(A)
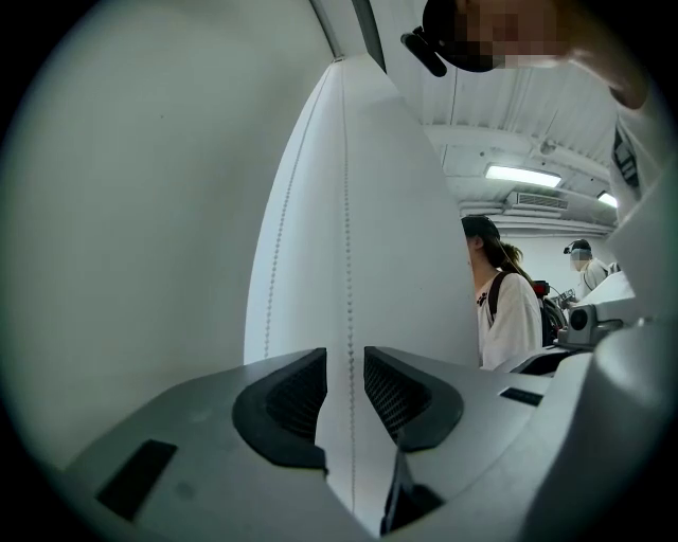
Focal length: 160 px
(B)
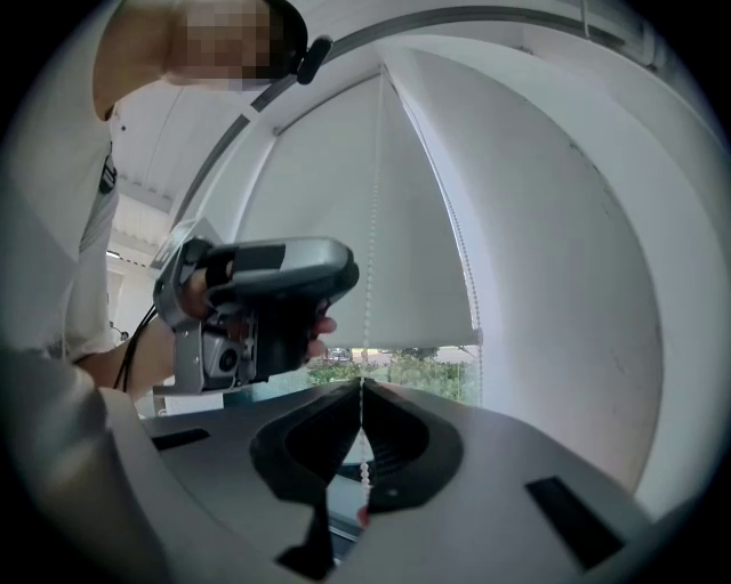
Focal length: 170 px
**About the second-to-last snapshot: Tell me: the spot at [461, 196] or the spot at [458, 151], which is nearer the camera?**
spot at [458, 151]

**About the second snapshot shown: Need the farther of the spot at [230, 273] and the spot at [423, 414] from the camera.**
spot at [230, 273]

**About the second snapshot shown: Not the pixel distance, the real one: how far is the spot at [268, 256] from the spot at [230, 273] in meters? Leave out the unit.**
0.03

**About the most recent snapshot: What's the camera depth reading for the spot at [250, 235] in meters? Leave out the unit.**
0.53

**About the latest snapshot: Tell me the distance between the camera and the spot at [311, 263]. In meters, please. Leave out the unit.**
0.11

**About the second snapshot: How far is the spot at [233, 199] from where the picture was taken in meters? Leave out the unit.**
0.58

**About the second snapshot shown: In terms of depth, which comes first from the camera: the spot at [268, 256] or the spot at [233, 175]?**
spot at [268, 256]

